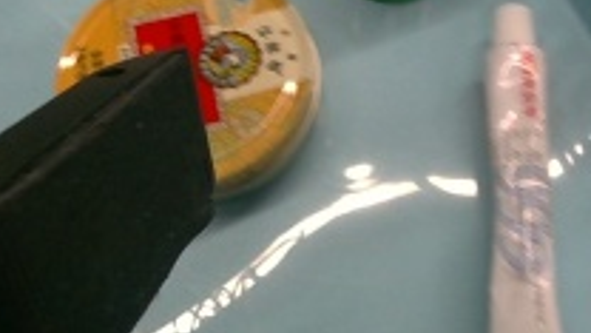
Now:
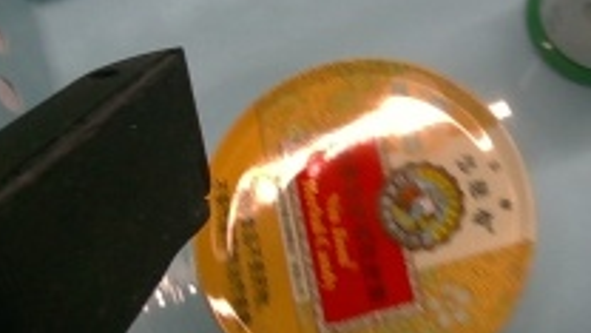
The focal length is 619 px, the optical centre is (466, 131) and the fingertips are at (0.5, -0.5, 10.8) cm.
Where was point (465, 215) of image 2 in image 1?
[261, 64]
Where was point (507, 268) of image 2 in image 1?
[290, 99]
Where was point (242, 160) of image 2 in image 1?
[98, 32]
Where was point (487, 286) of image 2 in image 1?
[275, 110]
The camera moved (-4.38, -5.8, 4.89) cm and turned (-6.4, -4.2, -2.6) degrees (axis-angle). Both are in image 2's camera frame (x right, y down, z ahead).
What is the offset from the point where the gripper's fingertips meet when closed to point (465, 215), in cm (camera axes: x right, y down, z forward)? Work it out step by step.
Match in image 1: (261, 64)
Lens distortion: small
Corrected for the turn = (261, 64) rotated by (6.4, 4.2, 2.6) degrees = (312, -13)
Parallax in y = -13 - 215 = -228 px
Pixels from centre = -13 - 131 = -144 px
Depth = (focal length * move down - pixels from centre * move ahead) / parallax = (619 * (-5.8) - (-144) * 4.89) / (-228) = (-3590.2 - (-704.16)) / (-228) = -2886.04 / (-228) = 12.7 cm
Right of the camera = (x - centre x) * depth / focal length = (465 - 466) * 12.7 / 619 = 0.0 cm
Down from the camera = (y - centre y) * depth / focal length = (215 - 131) * 12.7 / 619 = 1.7 cm
From the fingertips = (right, down, depth) - fingertips = (0.0, 1.7, 12.7) - (0.5, -0.5, 10.8) = (-0.5, 2.2, 1.9) cm
Between the fingers? no
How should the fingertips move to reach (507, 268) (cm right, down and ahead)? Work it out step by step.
Match in image 1: (290, 99)
Lens distortion: small
Corrected for the turn = (290, 99) rotated by (6.4, 4.2, 2.6) degrees = (339, 23)
Parallax in y = 23 - 268 = -245 px
Pixels from centre = 23 - 131 = -108 px
Depth = (focal length * move down - pixels from centre * move ahead) / parallax = (619 * (-5.8) - (-108) * 4.89) / (-245) = (-3590.2 - (-528.12)) / (-245) = -3062.08 / (-245) = 12.5 cm
Right of the camera = (x - centre x) * depth / focal length = (507 - 466) * 12.5 / 619 = 0.8 cm
Down from the camera = (y - centre y) * depth / focal length = (268 - 131) * 12.5 / 619 = 2.8 cm
From the fingertips = (right, down, depth) - fingertips = (0.8, 2.8, 12.5) - (0.5, -0.5, 10.8) = (0.3, 3.3, 1.7) cm
Between the fingers? no
